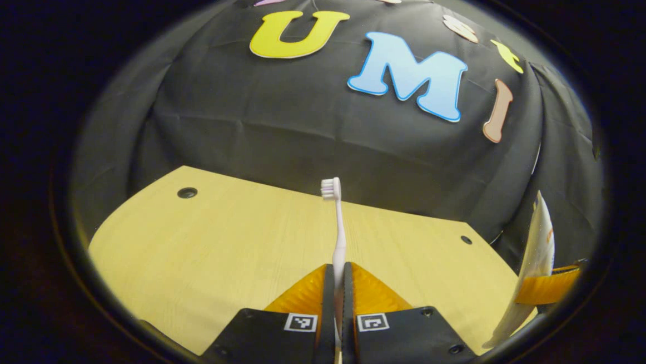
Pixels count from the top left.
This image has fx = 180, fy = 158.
- Depth check: which is nearer the camera, pixel (230, 211) or pixel (260, 103)? Use a full sentence.
- In this photo, of pixel (230, 211) and pixel (260, 103), the one closer to the camera is pixel (230, 211).
- How far away does pixel (274, 266) sit from the point where this was shot? Use a full sentence.
- Looking through the camera, pixel (274, 266) is about 25.3 centimeters away.
- closest to cam between pixel (350, 252) and pixel (323, 136)? Use a full sentence.
- Weighing pixel (350, 252) against pixel (323, 136) for camera distance, the nearer is pixel (350, 252).
- Estimate depth: pixel (440, 92). Use a full sentence.
- Measured from the camera, pixel (440, 92) is 43.0 centimeters away.
- Find the depth of pixel (319, 206). Use a full sentence.
- The picture puts pixel (319, 206) at a depth of 48.6 centimeters.
- Estimate the true distance between pixel (274, 266) and pixel (323, 136). Use a full sentence.
- Going straight from pixel (274, 266) to pixel (323, 136) covers 40.7 centimeters.
